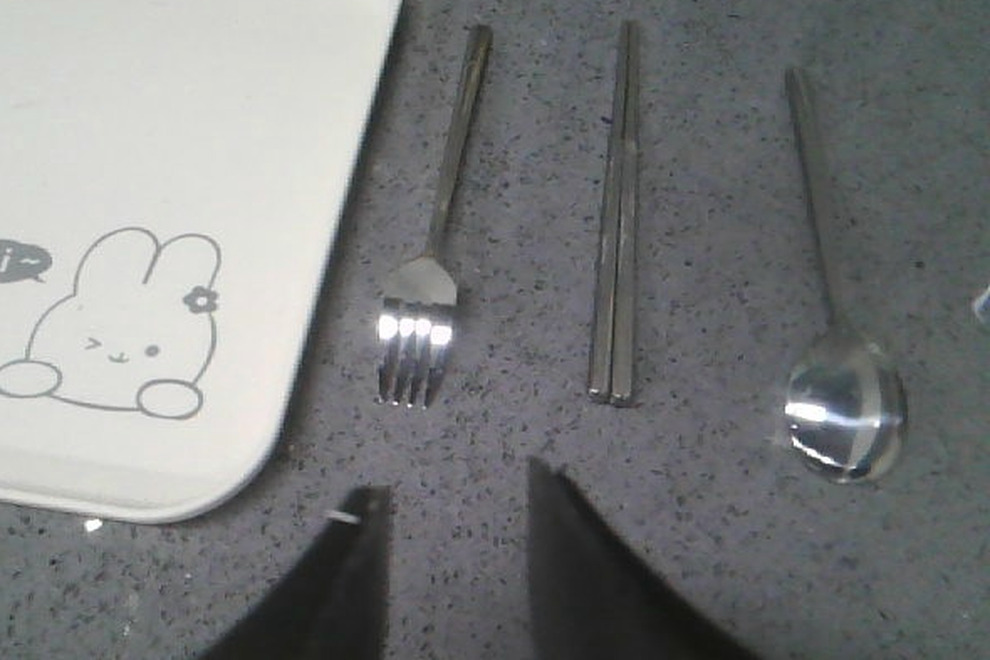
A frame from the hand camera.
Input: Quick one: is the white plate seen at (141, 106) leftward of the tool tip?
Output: yes
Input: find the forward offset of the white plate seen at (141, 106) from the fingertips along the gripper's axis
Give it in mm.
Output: 242
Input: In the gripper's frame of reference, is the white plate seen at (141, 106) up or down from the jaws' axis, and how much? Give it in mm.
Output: 33 up
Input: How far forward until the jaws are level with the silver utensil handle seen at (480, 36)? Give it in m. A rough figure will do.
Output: 0.28
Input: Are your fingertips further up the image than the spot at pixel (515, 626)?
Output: yes
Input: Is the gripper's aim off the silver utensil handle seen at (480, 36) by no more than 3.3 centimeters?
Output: no
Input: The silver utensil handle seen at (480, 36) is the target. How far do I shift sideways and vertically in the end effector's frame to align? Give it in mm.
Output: 9 to the right / 59 up
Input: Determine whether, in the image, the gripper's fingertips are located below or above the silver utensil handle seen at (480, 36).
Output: below
